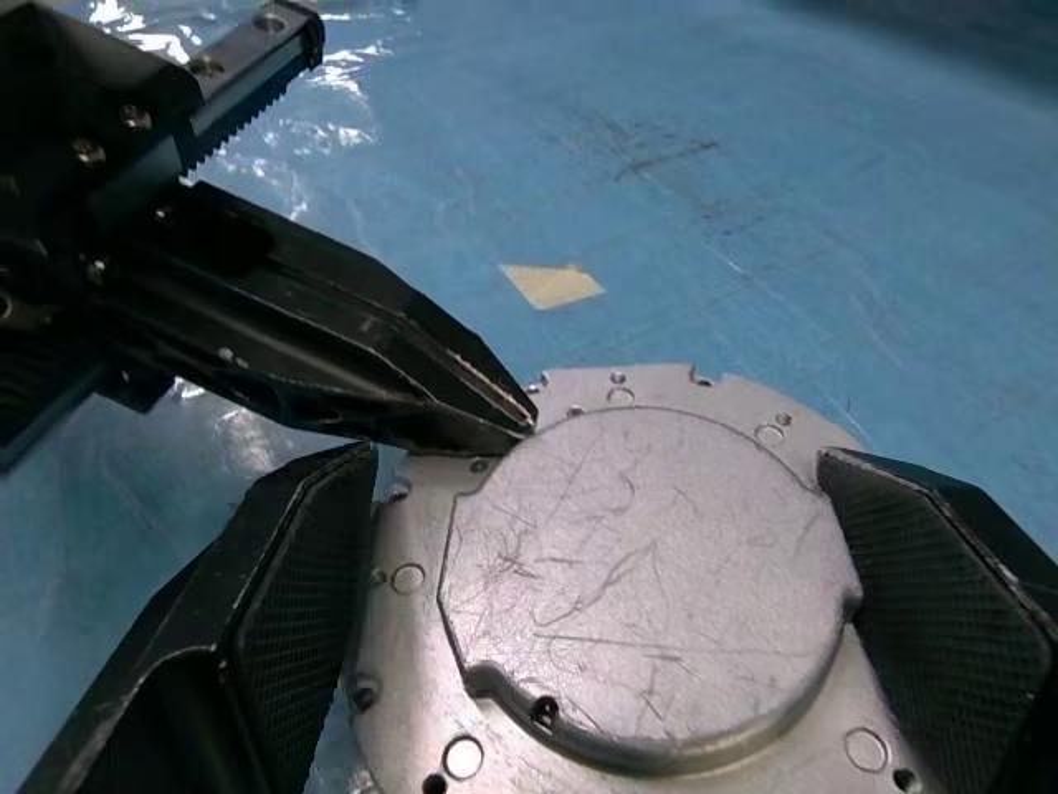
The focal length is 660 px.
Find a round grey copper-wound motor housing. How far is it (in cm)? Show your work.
Location: (612, 607)
Opposite edges: (374, 579), (857, 579)
Size in pixels = 857 - 374 = 483 px
True size ≈ 6.4 cm
Distance from the camera = focal length · true size / size in pixels = 660 · 6.4 / 483 = 8.7 cm
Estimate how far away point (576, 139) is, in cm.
28.3
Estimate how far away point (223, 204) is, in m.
0.113
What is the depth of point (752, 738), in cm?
7.1
